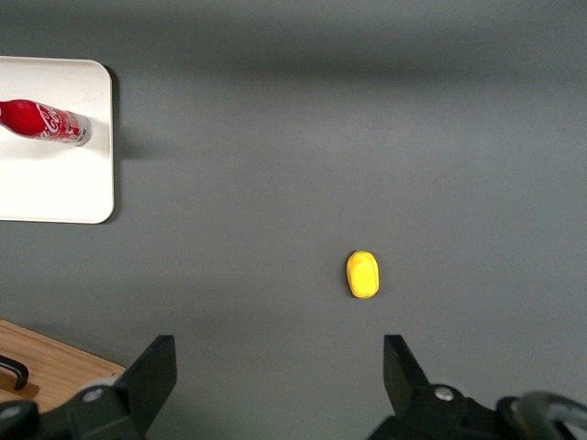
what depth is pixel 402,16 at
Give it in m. ~0.570 metres
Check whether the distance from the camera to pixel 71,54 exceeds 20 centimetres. Yes
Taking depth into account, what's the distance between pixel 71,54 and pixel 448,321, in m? ~0.783 metres
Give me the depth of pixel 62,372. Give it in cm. ~56.2 centimetres
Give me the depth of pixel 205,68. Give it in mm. ~576 millimetres
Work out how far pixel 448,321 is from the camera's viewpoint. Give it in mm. ~627 millimetres
